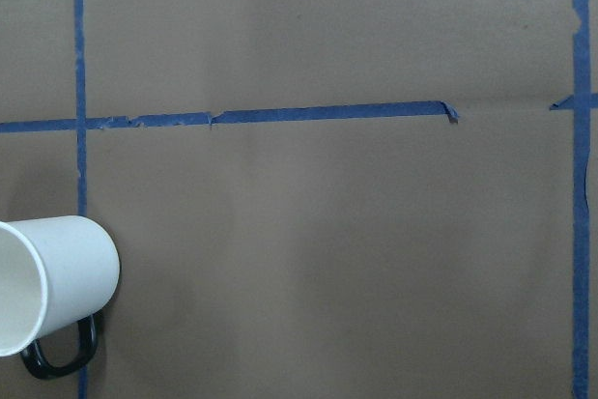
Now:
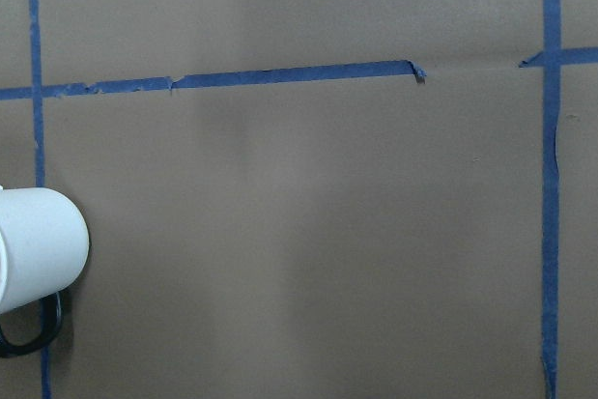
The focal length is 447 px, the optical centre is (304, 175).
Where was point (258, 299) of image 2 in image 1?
[292, 328]
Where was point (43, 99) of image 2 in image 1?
[87, 131]
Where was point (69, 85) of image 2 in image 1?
[112, 118]
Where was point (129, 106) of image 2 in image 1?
[170, 139]
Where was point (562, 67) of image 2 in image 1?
[592, 110]
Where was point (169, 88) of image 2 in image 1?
[209, 123]
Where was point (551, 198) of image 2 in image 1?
[581, 236]
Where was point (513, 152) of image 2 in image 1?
[544, 191]
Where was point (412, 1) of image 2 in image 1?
[445, 45]
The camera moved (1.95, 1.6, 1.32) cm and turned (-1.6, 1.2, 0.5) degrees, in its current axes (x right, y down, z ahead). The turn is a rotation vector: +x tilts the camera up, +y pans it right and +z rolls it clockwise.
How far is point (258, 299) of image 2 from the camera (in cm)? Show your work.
Same point in image 1: (292, 328)
Lens distortion: small
Corrected for the turn = (292, 328) rotated by (1.6, -1.2, -0.5) degrees = (284, 314)
Shift in x = 284 - 258 = 26 px
Pixels from centre = 284 - 304 = -20 px
Depth = (focal length · move right - pixels from centre · move ahead) / shift = (447 · 1.95 - (-20) · 1.32) / 26 = (871.65 - (-26.4)) / 26 = 898.05 / 26 = 34.5 cm
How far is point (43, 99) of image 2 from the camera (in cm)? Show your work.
Same point in image 1: (87, 131)
Lens distortion: small
Corrected for the turn = (87, 131) rotated by (1.6, -1.2, -0.5) degrees = (74, 120)
Shift in x = 74 - 43 = 31 px
Pixels from centre = 74 - 304 = -230 px
Depth = (focal length · move right - pixels from centre · move ahead) / shift = (447 · 1.95 - (-230) · 1.32) / 31 = (871.65 - (-303.6)) / 31 = 1175.25 / 31 = 37.9 cm
